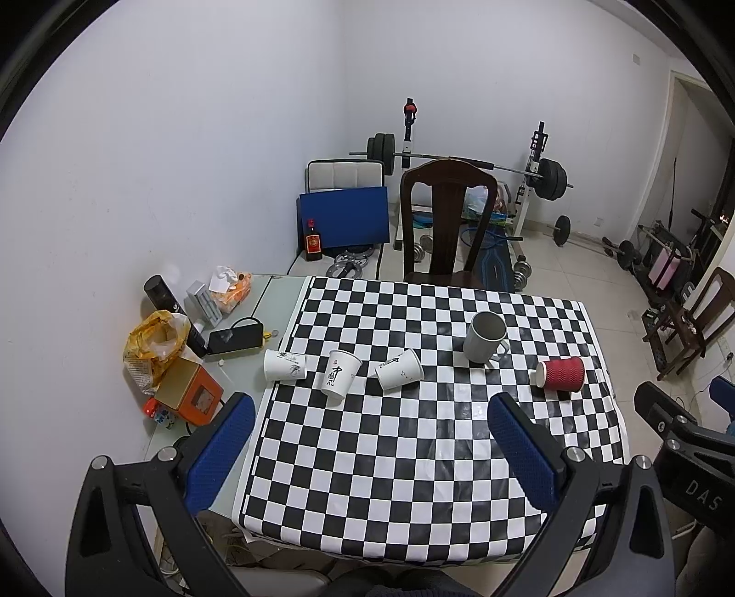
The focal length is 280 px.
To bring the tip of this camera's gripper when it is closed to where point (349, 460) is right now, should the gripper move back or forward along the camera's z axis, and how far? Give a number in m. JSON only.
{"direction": "forward", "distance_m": 0.346}

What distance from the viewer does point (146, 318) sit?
1.590 ft

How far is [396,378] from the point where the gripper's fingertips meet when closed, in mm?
428

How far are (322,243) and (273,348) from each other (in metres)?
0.81

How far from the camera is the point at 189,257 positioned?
614 millimetres

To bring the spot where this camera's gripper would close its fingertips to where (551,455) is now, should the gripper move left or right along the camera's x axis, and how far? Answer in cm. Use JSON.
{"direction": "right", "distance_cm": 6.1}

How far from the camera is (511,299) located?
0.74 metres

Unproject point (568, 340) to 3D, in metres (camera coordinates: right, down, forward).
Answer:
(0.545, 0.081, 0.633)

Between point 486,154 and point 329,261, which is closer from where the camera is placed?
point 329,261

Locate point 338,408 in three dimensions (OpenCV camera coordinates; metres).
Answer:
(-0.063, 0.199, 0.550)

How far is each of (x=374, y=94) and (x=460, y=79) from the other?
26.18 inches

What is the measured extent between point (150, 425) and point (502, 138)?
8.546 ft

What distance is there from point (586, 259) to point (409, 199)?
2.11 meters

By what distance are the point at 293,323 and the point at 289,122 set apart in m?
0.90

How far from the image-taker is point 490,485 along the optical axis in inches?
16.71

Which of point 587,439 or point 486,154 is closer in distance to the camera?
point 587,439

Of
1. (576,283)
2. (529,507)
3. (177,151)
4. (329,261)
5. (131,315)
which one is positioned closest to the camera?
(529,507)

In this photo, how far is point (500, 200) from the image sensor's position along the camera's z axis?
1859 millimetres

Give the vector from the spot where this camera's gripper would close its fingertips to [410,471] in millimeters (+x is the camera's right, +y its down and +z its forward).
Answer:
(76, 262, 328)

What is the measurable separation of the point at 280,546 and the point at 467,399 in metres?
0.49

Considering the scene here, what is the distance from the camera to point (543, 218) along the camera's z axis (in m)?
2.21

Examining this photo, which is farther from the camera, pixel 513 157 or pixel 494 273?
pixel 513 157

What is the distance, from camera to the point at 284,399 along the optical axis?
56.1 cm

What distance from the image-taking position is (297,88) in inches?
37.63

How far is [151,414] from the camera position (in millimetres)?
437

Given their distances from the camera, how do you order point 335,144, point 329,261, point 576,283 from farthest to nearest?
1. point 576,283
2. point 335,144
3. point 329,261

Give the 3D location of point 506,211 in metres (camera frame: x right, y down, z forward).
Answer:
(1.052, -0.762, 1.899)
